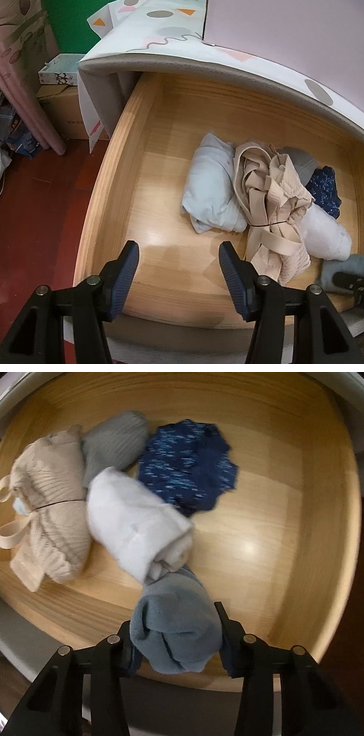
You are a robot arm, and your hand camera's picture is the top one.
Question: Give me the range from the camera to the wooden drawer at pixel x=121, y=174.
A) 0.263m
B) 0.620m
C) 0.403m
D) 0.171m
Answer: D

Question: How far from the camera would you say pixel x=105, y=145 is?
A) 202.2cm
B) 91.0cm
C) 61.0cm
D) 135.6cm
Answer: C

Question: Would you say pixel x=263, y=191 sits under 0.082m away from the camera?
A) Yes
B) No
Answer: B

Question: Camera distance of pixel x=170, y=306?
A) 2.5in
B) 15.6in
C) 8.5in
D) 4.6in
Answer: D

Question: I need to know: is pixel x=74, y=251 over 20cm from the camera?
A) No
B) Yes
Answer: B

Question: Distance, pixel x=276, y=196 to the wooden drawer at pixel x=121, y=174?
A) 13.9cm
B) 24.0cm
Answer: A

